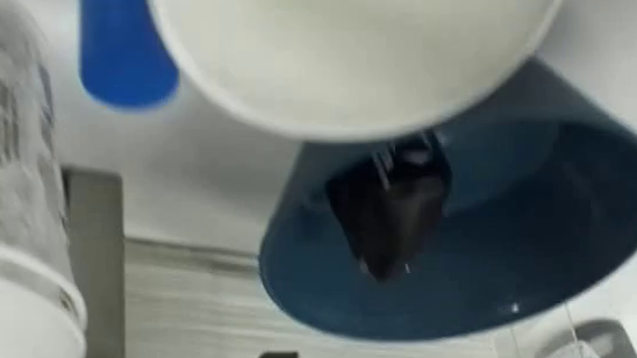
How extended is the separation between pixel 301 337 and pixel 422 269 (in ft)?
0.300

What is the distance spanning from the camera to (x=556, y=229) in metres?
0.427

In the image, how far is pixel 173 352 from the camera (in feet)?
1.442

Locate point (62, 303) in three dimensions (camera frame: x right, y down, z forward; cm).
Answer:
(-8.0, 3.9, 26.8)

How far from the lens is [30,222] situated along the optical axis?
27.9 cm

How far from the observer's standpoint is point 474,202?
438mm

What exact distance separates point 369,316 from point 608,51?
17.1 cm

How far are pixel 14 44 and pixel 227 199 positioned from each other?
0.130 m

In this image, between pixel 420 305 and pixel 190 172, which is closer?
pixel 190 172

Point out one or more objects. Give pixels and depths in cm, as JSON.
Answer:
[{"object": "bowl", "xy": [565, 229], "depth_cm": 42.3}]

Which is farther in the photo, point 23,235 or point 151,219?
point 151,219

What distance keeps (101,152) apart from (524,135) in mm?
191

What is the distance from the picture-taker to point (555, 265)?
1.401 ft

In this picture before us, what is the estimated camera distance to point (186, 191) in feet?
1.350

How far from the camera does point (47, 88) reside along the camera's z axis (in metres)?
0.337

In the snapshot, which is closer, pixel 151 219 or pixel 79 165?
pixel 79 165

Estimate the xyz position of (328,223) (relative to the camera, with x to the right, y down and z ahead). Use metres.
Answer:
(0.005, 0.021, 0.397)

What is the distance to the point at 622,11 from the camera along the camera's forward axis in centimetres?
34.2
